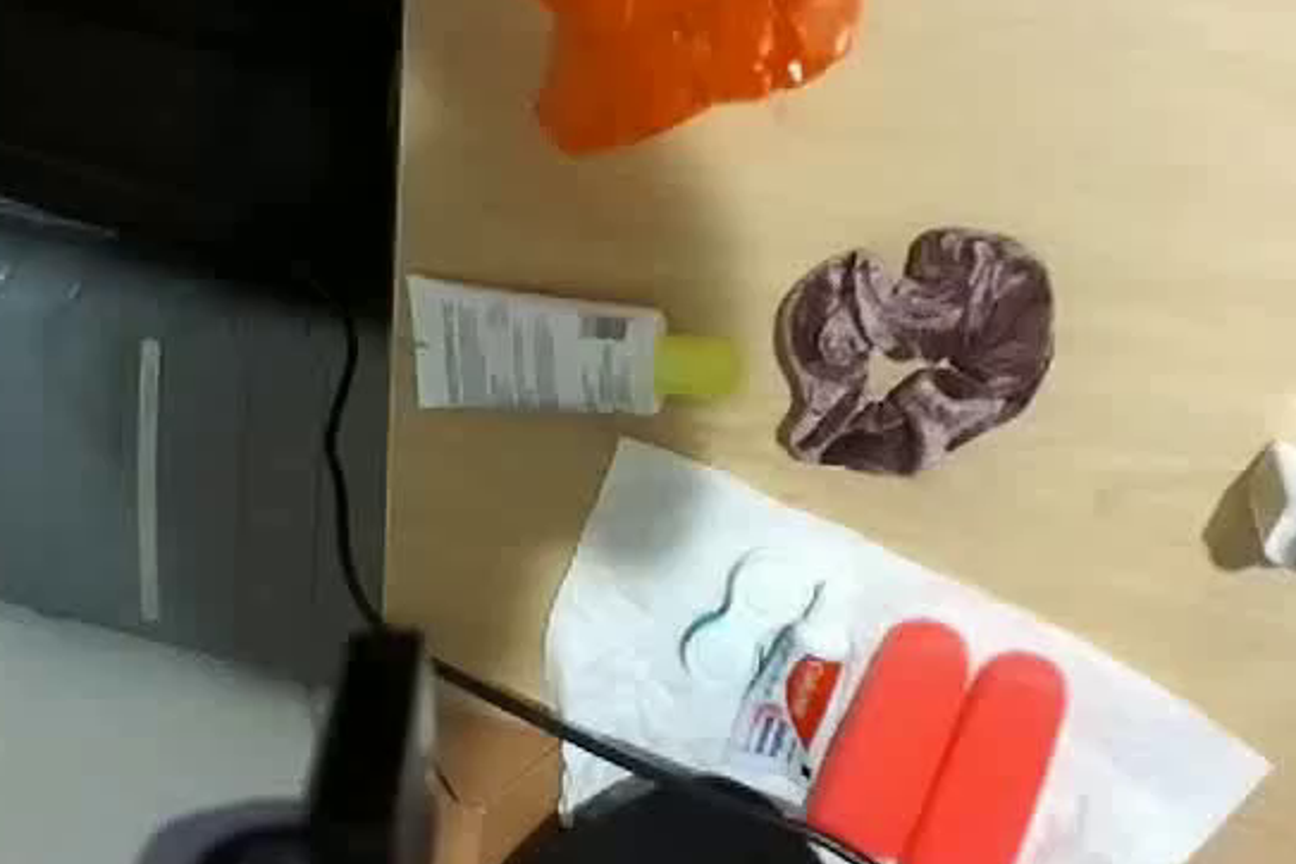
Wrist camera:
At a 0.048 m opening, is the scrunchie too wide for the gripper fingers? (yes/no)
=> yes
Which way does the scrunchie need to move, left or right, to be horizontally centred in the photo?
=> left
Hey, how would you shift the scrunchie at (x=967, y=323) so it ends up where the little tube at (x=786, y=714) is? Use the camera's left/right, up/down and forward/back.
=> 0.050 m to the left; 0.145 m down; 0.108 m forward
